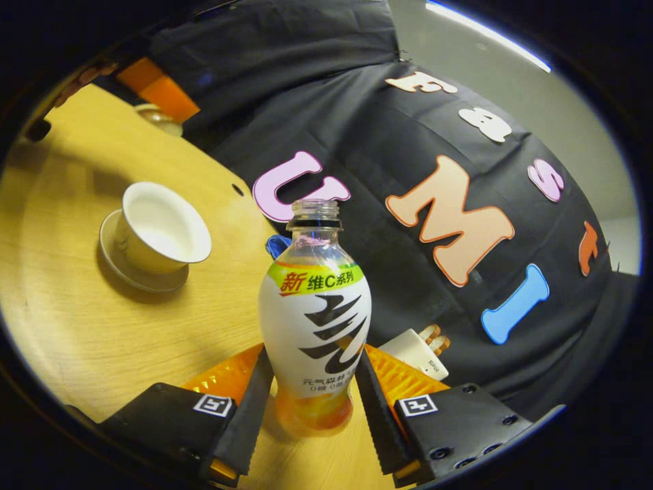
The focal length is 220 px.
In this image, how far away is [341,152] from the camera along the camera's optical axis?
0.716m

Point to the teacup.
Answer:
(161,230)

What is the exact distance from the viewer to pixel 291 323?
0.276 feet

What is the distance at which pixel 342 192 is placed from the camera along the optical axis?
68.2 cm

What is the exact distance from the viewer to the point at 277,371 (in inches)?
3.85

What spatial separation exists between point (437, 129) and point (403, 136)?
15.0 cm

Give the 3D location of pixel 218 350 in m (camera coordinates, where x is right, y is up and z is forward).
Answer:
(-0.105, -0.118, 0.170)

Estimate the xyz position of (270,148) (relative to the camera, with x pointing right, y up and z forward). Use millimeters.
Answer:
(-221, 444, 770)

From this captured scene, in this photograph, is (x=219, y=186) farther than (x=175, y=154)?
Yes

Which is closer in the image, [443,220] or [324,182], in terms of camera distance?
[443,220]

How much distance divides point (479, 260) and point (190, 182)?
0.779m

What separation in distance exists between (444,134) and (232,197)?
2.552 ft

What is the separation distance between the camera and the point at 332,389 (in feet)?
0.312

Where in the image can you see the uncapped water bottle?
(316, 320)

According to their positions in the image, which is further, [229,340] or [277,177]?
[277,177]

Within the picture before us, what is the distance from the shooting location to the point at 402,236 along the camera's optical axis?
589mm

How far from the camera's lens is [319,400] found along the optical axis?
9.5cm

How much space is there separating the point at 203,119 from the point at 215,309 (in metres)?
0.879

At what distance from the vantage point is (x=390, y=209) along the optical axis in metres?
0.614
